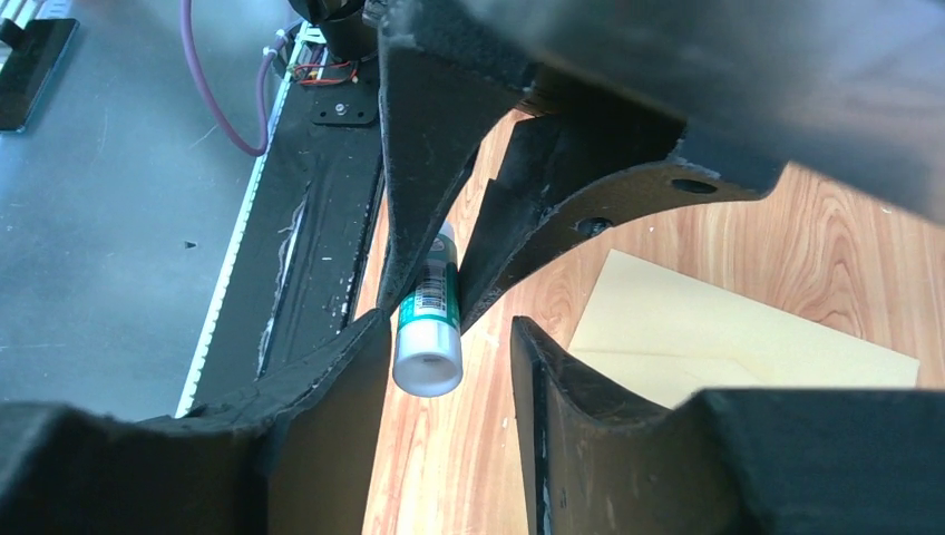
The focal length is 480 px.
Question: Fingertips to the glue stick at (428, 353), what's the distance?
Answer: 2.3cm.

